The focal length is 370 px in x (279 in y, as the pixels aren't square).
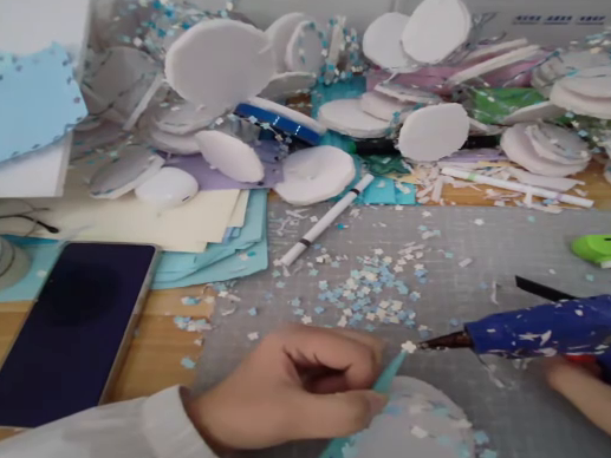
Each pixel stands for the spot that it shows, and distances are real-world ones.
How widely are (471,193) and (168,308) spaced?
28.3 cm

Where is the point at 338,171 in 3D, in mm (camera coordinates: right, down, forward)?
(29, -64, 316)

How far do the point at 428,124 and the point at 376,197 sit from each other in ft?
0.298

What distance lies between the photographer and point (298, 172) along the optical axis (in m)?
0.334

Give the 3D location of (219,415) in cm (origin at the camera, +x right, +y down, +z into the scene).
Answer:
(-4.1, 11.9, 18.3)

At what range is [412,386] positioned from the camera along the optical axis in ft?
0.745

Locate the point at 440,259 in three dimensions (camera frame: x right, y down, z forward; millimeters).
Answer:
(108, 32, 290)

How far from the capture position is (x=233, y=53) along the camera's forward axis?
0.859ft

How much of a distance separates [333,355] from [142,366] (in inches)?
5.99

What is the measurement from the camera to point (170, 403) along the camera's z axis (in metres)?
0.202

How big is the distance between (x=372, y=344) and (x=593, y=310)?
0.348 feet

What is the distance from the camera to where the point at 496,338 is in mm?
166

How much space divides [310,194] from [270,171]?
0.056 metres

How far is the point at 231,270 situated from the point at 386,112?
24.5 cm

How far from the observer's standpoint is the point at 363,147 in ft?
1.098

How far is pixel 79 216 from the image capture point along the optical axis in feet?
1.062

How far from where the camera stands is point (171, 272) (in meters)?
0.296

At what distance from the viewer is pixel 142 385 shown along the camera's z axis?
0.256m
